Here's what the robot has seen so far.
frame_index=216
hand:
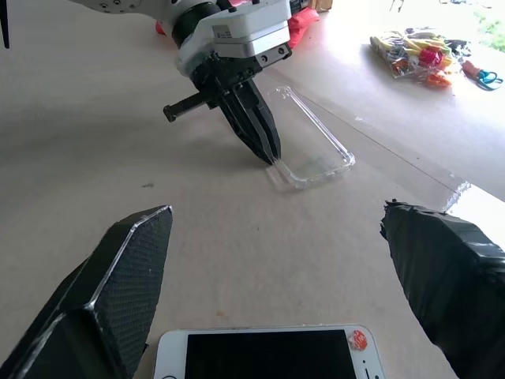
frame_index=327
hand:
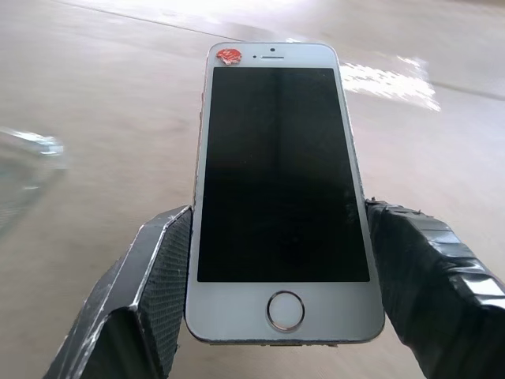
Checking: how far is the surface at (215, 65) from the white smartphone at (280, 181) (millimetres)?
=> Best guess: 58 millimeters.
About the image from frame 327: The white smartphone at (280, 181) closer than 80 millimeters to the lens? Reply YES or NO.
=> NO
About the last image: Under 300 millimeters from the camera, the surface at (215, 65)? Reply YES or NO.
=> YES
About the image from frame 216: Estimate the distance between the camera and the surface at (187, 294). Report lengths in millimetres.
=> It's roughly 190 millimeters from the lens.
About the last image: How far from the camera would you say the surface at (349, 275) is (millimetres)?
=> Roughly 87 millimeters.
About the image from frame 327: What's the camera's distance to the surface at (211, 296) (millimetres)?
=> Estimated at 86 millimeters.
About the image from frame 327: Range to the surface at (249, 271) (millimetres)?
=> About 90 millimeters.
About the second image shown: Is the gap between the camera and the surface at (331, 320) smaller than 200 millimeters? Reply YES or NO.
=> YES
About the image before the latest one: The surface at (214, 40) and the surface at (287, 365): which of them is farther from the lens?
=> Looks like the surface at (214, 40).
